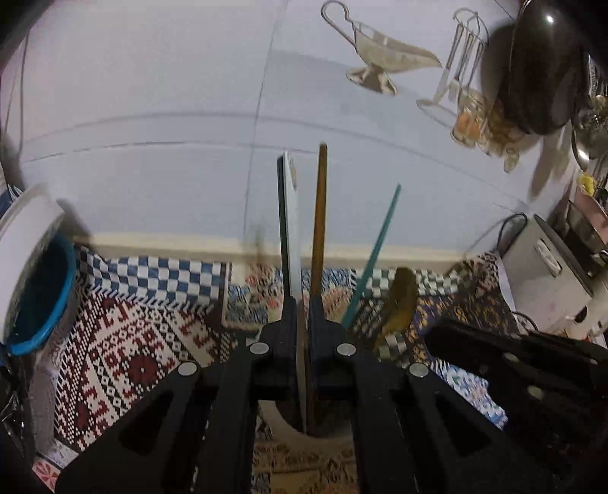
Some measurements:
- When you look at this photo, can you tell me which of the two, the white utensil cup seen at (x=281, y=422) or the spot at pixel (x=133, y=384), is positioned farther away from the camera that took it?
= spot at pixel (x=133, y=384)
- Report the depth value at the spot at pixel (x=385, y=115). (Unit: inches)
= 7.8
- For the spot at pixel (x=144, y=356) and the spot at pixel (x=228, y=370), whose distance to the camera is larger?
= spot at pixel (x=144, y=356)
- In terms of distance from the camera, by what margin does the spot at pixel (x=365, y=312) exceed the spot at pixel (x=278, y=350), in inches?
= 8.6
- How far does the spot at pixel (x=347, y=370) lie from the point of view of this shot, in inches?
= 2.7
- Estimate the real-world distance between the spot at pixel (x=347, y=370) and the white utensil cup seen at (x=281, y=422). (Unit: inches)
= 3.4
